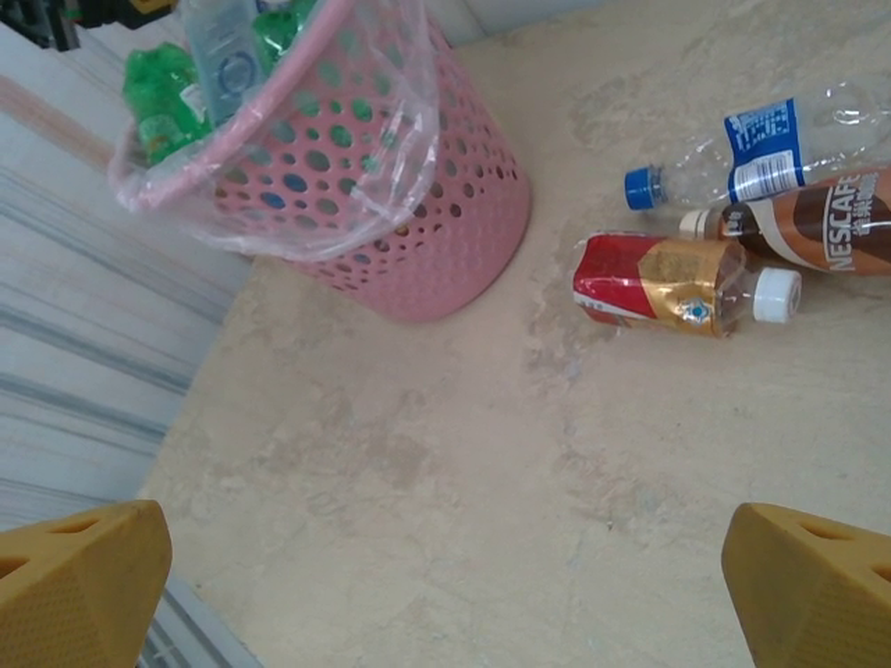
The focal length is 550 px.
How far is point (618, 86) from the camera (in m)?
0.497
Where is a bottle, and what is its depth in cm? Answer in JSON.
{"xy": [787, 145], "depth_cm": 32.9}
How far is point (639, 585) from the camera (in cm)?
31.4
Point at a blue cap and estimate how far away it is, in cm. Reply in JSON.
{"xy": [642, 195], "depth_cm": 39.6}
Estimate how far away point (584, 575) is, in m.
0.334
